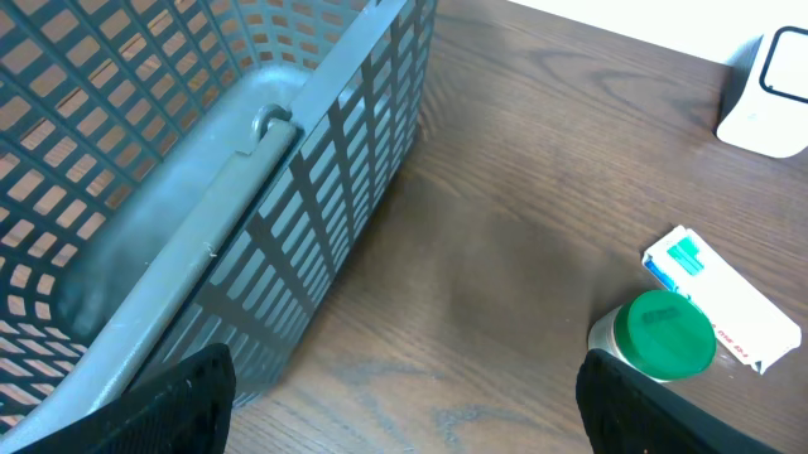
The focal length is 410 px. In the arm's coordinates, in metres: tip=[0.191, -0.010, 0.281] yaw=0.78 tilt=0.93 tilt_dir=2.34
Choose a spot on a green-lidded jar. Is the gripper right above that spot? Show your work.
Green-lidded jar: pixel (654, 333)
Going straight down, the gripper lands at: (399, 418)
Error right in the image ≈ 0.191 m
Error up in the image ≈ 0.056 m
Image right, in the arm's axes = (cos(yaw), sin(yaw)) = (cos(0.78), sin(0.78)) = (0.711, 0.703)
Image up, in the arm's axes = (-sin(yaw), cos(yaw)) = (-0.703, 0.711)
Move = error right * image right + error up * image up = 0.191 * (0.711, 0.703) + 0.056 * (-0.703, 0.711) = (0.096, 0.174) m
Goal = tip + move = (0.191, -0.010) + (0.096, 0.174) = (0.287, 0.164) m
Length of the move = sqrt(0.096^2 + 0.174^2) = 0.199 m
Lined up (within 0.02 m)? 0.199 >= 0.02, so no
